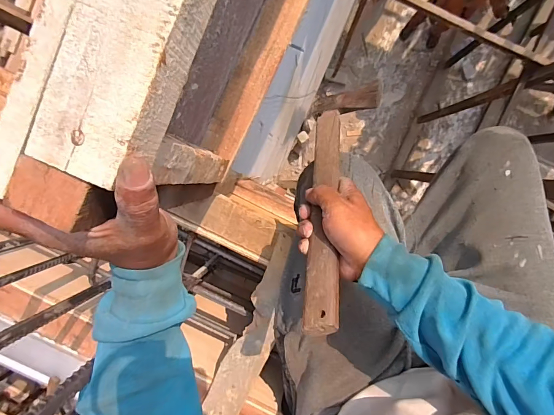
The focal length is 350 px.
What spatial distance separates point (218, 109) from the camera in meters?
0.505

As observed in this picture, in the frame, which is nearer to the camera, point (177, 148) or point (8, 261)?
point (177, 148)

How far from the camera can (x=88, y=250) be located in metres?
0.221

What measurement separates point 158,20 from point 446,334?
0.307 meters

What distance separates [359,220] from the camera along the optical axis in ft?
1.063

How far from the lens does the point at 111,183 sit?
18.5 cm

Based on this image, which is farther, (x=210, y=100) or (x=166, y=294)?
(x=210, y=100)

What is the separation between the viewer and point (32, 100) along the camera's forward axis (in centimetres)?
18.4

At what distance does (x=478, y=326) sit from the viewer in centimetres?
28.7

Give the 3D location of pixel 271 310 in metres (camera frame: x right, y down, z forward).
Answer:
(-0.009, 0.159, 0.535)

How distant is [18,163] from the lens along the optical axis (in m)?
0.186

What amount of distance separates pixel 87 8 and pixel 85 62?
0.088ft

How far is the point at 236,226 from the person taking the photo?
554 millimetres

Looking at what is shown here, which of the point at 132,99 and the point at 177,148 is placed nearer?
the point at 132,99

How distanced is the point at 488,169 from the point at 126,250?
1.463 feet

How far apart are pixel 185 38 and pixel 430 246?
0.446 meters

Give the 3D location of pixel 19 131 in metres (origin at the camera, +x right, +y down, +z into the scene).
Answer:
(-0.138, -0.041, 0.186)

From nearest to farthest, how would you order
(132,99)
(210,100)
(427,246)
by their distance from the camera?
1. (132,99)
2. (210,100)
3. (427,246)

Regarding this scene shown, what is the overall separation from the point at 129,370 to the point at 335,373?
0.874 ft

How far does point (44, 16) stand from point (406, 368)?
481 millimetres

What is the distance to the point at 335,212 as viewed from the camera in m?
0.332

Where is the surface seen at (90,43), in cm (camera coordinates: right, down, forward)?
(-9.6, -8.5, 17.9)

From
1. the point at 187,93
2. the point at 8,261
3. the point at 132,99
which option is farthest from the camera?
the point at 8,261
